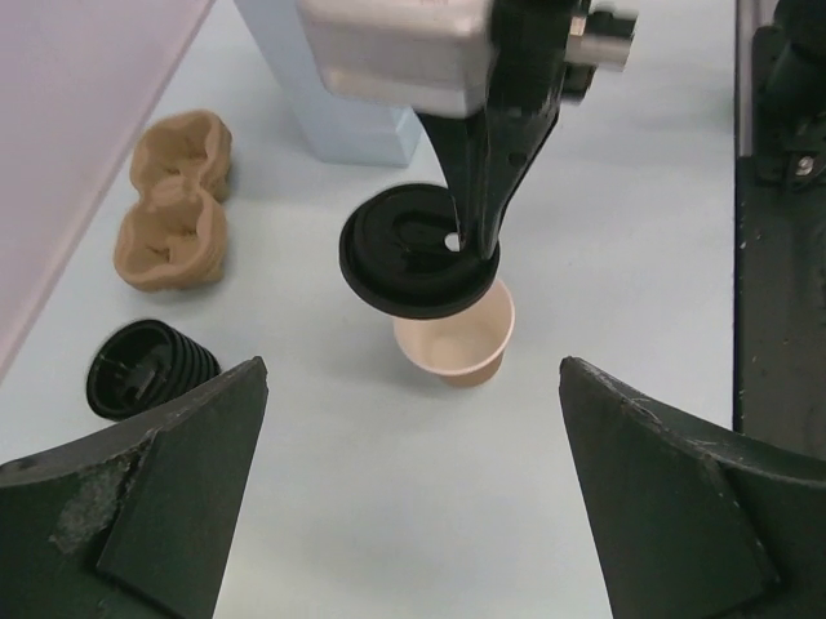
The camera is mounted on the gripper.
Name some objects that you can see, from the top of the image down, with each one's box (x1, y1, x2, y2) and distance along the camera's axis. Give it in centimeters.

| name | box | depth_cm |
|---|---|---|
| white box | [235, 0, 422, 168] | 51.4 |
| white box | [0, 0, 213, 378] | 60.3 |
| brown cardboard cup holder | [114, 111, 231, 291] | 53.7 |
| beige paper cup | [394, 279, 515, 387] | 44.3 |

